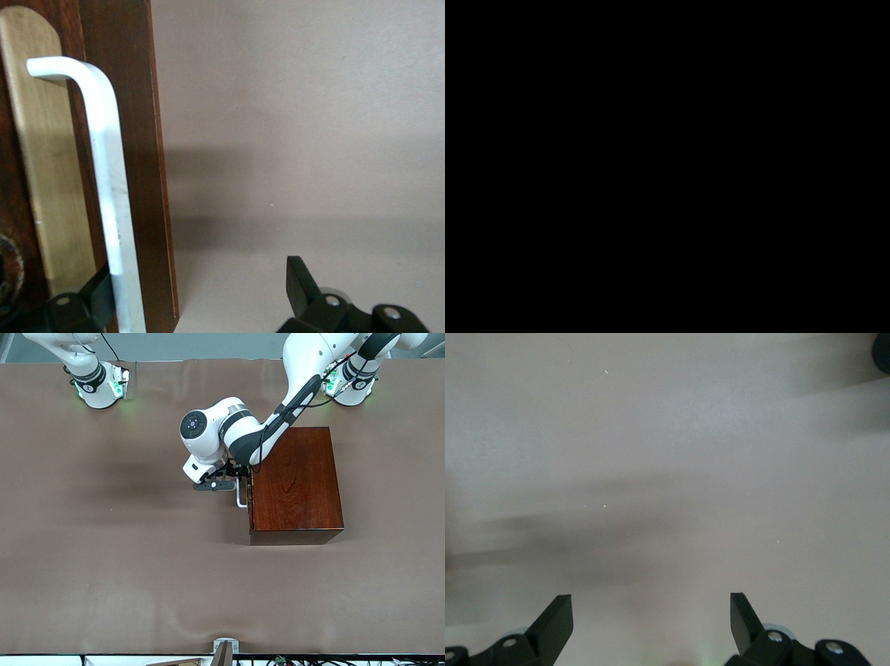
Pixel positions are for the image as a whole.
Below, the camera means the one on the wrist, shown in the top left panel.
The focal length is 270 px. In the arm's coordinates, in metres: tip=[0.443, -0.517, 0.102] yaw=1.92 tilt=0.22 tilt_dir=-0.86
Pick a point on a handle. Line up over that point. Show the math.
Handle: pixel (104, 173)
Where the gripper would land: (236, 213)
Offset right in the picture ≈ -0.030 m
Offset up in the picture ≈ 0.069 m
Picture right, in the arm's axes = (cos(yaw), sin(yaw)) = (cos(1.92), sin(1.92)) = (-0.342, 0.940)
Picture up, in the arm's axes = (-sin(yaw), cos(yaw)) = (-0.940, -0.342)
Move = offset right × picture right + offset up × picture up = -0.030 × (-0.342, 0.940) + 0.069 × (-0.940, -0.342) = (-0.055, -0.052) m
Goal = tip + move = (0.443, -0.517) + (-0.055, -0.052) = (0.388, -0.569) m
Length of the move = √((-0.055)² + (-0.052)²) = 0.076 m
Lined up before the move (within 0.02 m)? 0.076 ≥ 0.02, so no
